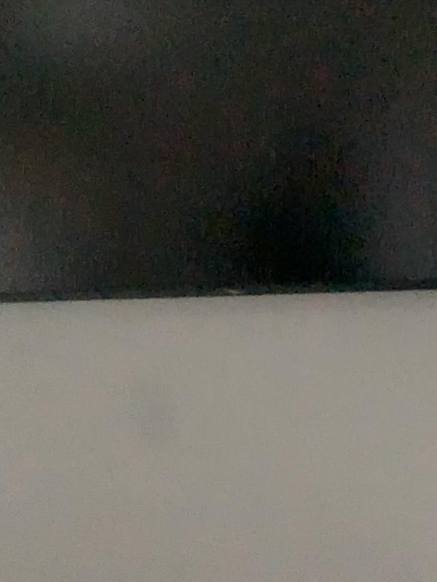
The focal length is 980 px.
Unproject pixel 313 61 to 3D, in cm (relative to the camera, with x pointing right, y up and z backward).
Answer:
(19, 45, -192)

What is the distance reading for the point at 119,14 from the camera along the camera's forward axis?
1.97 meters

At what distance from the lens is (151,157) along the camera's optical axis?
6.52 ft

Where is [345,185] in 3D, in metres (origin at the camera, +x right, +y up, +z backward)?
(0.25, 0.21, -1.94)

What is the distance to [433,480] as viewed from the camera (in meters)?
2.09

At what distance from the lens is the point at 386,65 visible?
1902 millimetres

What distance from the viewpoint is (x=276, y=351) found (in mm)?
2100

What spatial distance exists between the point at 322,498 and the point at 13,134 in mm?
1012

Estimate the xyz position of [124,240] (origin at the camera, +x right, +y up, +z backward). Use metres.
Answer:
(-0.19, 0.10, -2.02)

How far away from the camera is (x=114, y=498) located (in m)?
2.19

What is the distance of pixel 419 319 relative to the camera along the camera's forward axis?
205 cm

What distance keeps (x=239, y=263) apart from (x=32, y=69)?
1.90 ft

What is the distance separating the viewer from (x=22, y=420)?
219 cm

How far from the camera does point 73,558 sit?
2.22 m
